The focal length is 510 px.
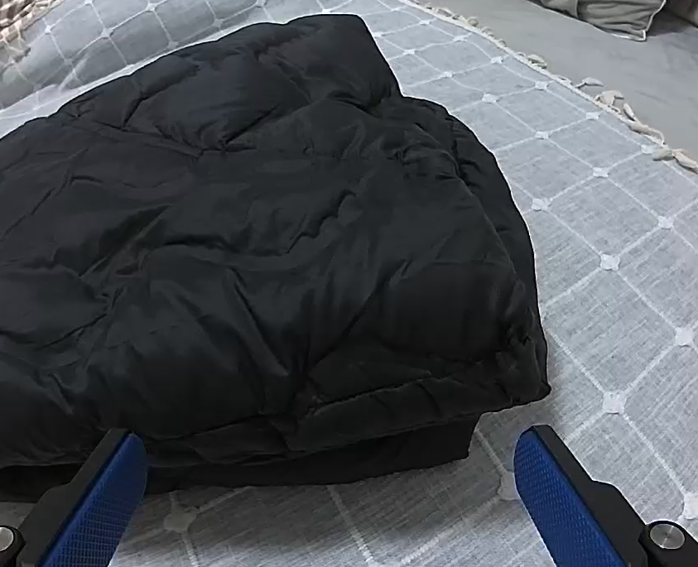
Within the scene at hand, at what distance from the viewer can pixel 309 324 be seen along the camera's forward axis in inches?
6.09

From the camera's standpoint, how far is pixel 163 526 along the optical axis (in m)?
0.218

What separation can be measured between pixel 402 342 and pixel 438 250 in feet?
0.101

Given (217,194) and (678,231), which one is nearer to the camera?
(217,194)

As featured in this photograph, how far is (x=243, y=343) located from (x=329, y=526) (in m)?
0.113

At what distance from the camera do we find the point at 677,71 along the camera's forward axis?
51.8cm

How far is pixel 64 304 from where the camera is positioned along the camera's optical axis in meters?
0.173

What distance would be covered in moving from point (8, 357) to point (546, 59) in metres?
0.600

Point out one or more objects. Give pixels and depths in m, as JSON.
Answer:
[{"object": "black padded garment", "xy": [214, 258], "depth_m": 0.172}]

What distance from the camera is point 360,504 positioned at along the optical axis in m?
0.223

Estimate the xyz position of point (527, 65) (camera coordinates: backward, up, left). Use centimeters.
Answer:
(-51.9, 24.6, -20.2)

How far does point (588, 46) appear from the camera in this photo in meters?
0.570

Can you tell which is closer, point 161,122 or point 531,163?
point 161,122

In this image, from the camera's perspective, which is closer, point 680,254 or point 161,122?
point 161,122

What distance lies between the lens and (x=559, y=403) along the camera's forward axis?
248mm

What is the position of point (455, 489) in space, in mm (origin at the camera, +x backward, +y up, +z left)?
(-223, -96, -50)

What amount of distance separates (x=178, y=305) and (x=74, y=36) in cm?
67.6

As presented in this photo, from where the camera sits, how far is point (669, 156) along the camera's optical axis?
0.390 meters
